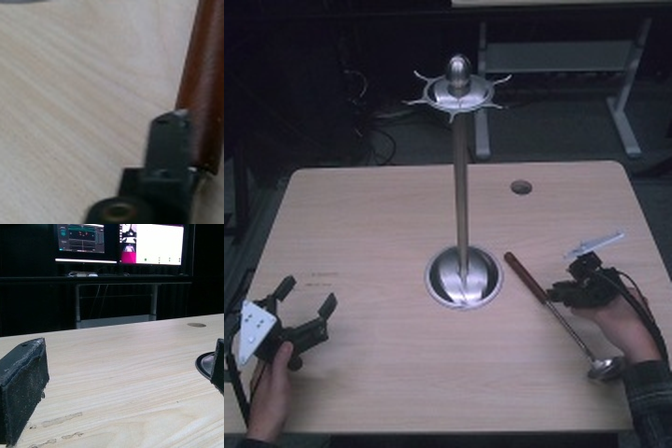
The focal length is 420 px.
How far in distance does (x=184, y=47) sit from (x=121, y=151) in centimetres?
4.4

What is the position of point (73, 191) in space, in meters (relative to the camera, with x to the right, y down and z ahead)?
(-0.013, 0.027, 0.147)

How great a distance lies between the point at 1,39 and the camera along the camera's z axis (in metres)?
0.177

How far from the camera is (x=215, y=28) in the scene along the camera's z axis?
0.127 meters

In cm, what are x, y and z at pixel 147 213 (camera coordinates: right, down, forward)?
(0.6, 1.7, 6.9)

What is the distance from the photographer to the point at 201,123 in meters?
0.115

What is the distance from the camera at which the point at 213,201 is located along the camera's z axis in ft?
0.435

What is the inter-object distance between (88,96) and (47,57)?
0.081 ft

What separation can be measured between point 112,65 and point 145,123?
2.7cm

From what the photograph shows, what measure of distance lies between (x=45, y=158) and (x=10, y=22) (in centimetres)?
6.1

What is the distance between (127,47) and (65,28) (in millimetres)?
28

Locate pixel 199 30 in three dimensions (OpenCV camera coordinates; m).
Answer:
(0.028, -0.026, 0.131)

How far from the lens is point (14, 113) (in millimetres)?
164

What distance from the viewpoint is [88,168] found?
14.9 centimetres

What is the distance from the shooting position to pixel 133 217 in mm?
69

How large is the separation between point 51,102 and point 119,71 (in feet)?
0.091

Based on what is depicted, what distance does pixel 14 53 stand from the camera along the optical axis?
0.173 metres

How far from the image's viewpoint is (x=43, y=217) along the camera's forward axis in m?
0.147
